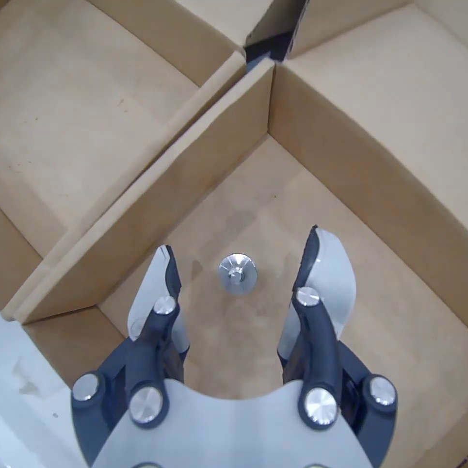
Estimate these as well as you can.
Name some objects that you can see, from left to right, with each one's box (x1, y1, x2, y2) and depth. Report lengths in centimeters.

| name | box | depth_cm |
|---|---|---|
| round silver metal part | [72, 373, 99, 402] | 6.7 |
| round silver metal part | [129, 386, 163, 424] | 5.5 |
| round silver metal part | [304, 387, 338, 425] | 5.5 |
| round silver metal part | [370, 376, 396, 406] | 6.6 |

